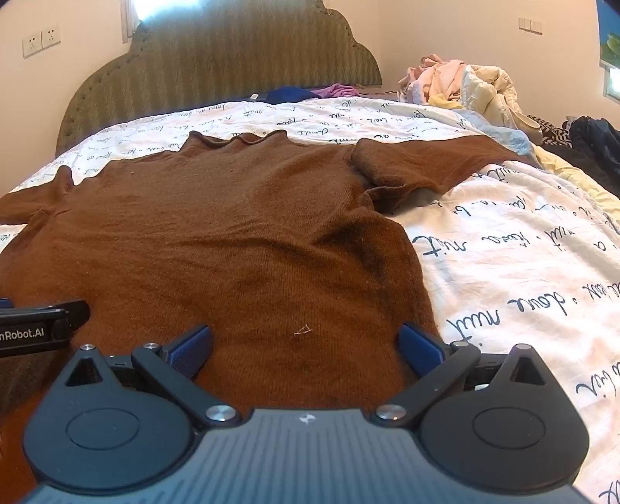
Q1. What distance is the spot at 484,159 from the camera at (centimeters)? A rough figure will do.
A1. The camera is separated from the spot at 484,159 by 28 cm.

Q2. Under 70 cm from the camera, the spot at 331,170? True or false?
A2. True.

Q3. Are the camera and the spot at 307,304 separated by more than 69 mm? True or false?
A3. True.

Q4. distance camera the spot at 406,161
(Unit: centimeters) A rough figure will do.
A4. Relative to the camera, the spot at 406,161 sits at a depth of 26 cm.

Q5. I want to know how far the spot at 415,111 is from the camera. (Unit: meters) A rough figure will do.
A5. The distance between the lens and the spot at 415,111 is 0.50 m.

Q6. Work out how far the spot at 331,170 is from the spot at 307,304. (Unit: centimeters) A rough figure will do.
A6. The distance of the spot at 331,170 from the spot at 307,304 is about 19 cm.

